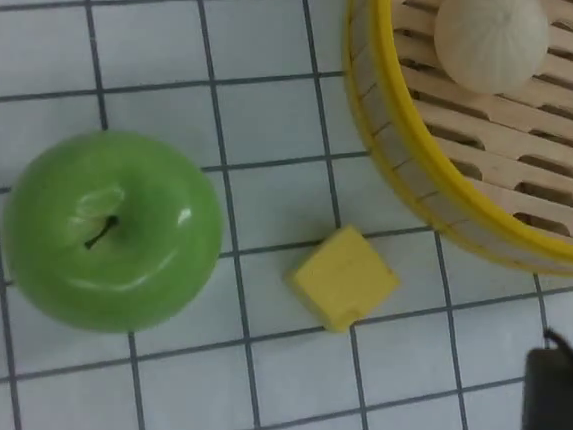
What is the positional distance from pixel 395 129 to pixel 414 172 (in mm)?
22

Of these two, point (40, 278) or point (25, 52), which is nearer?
point (40, 278)

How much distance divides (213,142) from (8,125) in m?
0.085

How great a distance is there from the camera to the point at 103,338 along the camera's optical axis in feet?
1.328

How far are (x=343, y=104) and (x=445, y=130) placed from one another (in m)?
0.057

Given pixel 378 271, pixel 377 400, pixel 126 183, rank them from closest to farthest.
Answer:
pixel 126 183, pixel 378 271, pixel 377 400

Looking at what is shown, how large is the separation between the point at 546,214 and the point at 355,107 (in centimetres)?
10.1

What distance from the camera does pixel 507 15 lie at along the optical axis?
0.377 m

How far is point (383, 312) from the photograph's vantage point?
42.3 cm

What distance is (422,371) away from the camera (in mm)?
424

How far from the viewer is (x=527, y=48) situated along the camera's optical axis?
0.384 m

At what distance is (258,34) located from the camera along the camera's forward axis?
0.426 m

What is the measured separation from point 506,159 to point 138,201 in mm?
164

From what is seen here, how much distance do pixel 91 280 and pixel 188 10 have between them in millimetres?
143

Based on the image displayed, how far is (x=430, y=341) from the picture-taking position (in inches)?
16.78

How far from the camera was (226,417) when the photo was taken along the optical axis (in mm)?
409

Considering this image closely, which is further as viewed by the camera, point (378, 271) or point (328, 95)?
point (328, 95)

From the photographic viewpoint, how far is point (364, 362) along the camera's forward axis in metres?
0.421

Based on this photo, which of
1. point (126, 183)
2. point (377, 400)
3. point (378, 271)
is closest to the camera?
point (126, 183)

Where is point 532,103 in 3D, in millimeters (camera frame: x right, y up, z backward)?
(114, 52, -409)

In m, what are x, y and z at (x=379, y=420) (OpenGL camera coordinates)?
(0.043, -0.095, -0.419)

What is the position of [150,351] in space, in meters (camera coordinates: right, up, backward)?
(-0.058, -0.059, -0.407)
